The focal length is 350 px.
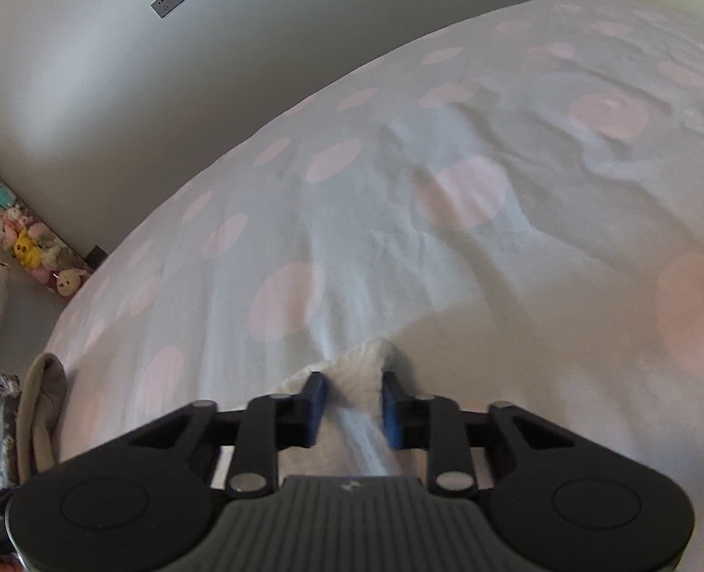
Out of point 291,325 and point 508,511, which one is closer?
point 508,511

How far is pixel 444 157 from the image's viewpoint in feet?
0.87

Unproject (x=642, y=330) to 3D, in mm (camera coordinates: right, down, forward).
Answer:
(130, 19, 118)

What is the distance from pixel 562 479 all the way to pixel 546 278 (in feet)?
0.43

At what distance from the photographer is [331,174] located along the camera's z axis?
34.6 centimetres

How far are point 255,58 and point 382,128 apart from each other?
1.11 meters

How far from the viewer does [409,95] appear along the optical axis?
1.257ft

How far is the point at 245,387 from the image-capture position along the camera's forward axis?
0.726 feet

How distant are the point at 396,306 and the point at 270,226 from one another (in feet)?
0.63

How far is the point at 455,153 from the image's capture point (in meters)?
0.26

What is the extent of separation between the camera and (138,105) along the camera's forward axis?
3.699 feet

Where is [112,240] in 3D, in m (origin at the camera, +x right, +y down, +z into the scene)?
(-1.248, -0.247, 1.522)

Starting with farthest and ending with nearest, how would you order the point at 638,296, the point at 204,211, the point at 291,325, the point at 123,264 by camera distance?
the point at 123,264, the point at 204,211, the point at 291,325, the point at 638,296

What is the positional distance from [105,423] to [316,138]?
1.415ft

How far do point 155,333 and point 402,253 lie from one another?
0.928 ft

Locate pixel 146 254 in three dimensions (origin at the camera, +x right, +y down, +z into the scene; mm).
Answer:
(-350, -56, 529)

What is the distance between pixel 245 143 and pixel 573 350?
25.58 inches

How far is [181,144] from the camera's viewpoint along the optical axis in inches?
50.73

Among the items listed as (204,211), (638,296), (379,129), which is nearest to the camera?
(638,296)

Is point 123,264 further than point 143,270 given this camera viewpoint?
Yes

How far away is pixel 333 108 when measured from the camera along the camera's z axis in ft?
1.61

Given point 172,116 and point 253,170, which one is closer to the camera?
point 253,170

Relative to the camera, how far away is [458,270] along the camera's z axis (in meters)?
0.19
